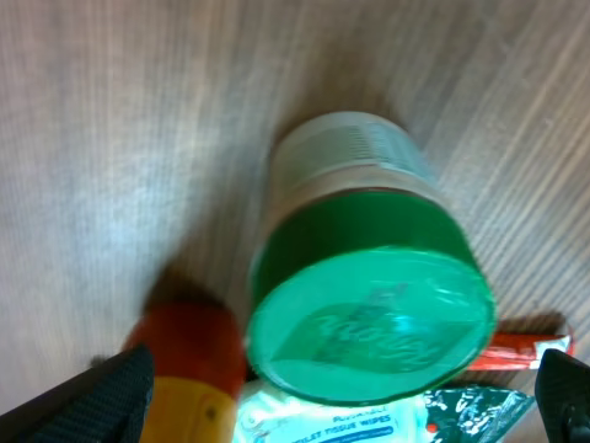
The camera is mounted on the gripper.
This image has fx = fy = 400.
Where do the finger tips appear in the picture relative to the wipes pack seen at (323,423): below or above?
above
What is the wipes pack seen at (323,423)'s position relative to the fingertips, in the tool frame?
left 13 millimetres, down 132 millimetres, forward 88 millimetres
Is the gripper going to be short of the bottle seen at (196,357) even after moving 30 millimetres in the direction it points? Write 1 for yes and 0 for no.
1
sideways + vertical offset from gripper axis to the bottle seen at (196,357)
left 66 millimetres, down 56 millimetres
